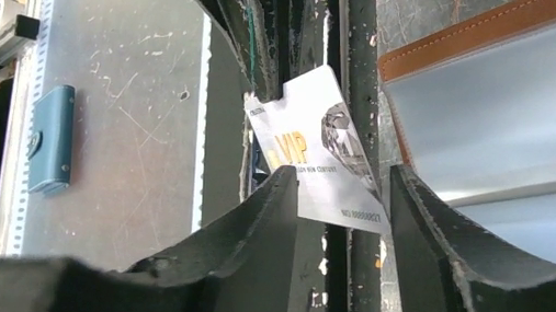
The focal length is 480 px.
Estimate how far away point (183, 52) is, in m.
0.38
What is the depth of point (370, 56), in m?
0.27
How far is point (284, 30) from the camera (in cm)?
15.0
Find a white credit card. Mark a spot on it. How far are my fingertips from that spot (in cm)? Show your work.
Where the fingertips would meet: pixel (343, 174), depth ≈ 14.9 cm
White credit card: pixel (303, 124), depth ≈ 16.1 cm
Forward = object depth - fingertip depth = 16.1 - 14.9 = 1.2 cm
Right of the fingertips ≈ -1.4 cm
Down from the fingertips ≈ -1.6 cm
Straight-line distance = √(forward² + right² + down²) = √(1.2² + (-1.4)² + (-1.6)²) = 2.4 cm
